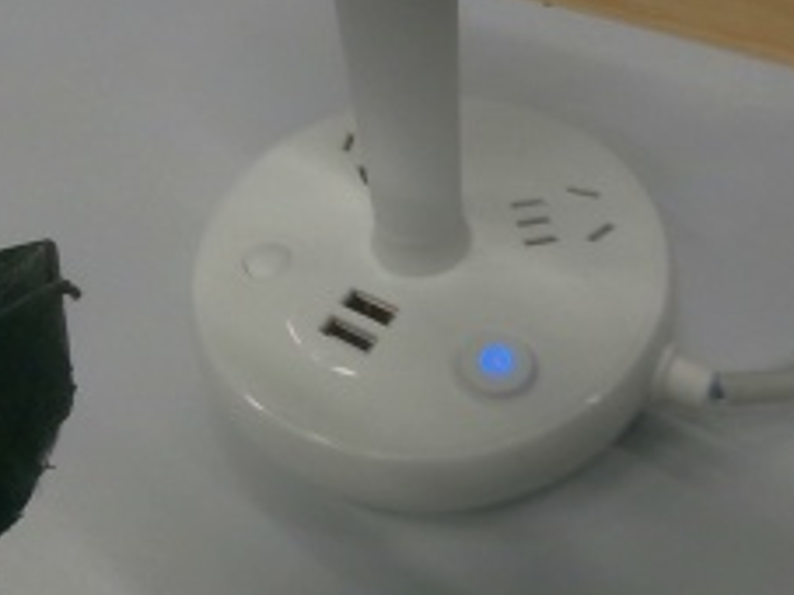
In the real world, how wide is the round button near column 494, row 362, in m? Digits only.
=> 0.016
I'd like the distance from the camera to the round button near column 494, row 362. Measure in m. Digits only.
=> 0.161
